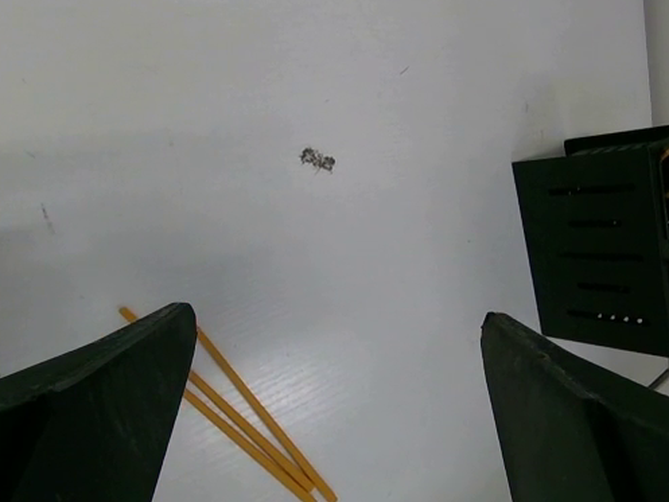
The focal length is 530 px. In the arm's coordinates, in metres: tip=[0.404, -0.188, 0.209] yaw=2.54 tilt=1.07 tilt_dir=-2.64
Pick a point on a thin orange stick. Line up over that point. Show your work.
Thin orange stick: pixel (124, 311)
Going straight down, the gripper lands at: (132, 291)
Gap right in the image ≈ -0.004 m
Gap up in the image ≈ -0.011 m
Image right, in the arm's axes = (cos(yaw), sin(yaw)) = (cos(2.54), sin(2.54)) = (-0.824, 0.566)
Image up, in the arm's axes = (-sin(yaw), cos(yaw)) = (-0.566, -0.824)
Move = gap right * image right + gap up * image up = -0.004 * (-0.824, 0.566) + (-0.011) * (-0.566, -0.824) = (0.010, 0.007) m
Goal = tip + move = (0.404, -0.188) + (0.010, 0.007) = (0.414, -0.181) m
Distance to move = sqrt(0.010^2 + 0.007^2) = 0.012 m
Already lined up (within 0.02 m)? 0.012 < 0.02, so yes
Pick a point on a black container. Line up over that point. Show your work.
Black container: pixel (606, 234)
Going straight down, the gripper lands at: (132, 291)
Gap right in the image ≈ 0.374 m
Gap up in the image ≈ 0.046 m
Image right, in the arm's axes = (cos(yaw), sin(yaw)) = (cos(2.54), sin(2.54)) = (-0.824, 0.566)
Image up, in the arm's axes = (-sin(yaw), cos(yaw)) = (-0.566, -0.824)
Move = gap right * image right + gap up * image up = 0.374 * (-0.824, 0.566) + 0.046 * (-0.566, -0.824) = (-0.334, 0.174) m
Goal = tip + move = (0.404, -0.188) + (-0.334, 0.174) = (0.070, -0.014) m
Distance to move = sqrt((-0.334)^2 + 0.174^2) = 0.377 m
Already lined up (within 0.02 m)? 0.377 >= 0.02, so no
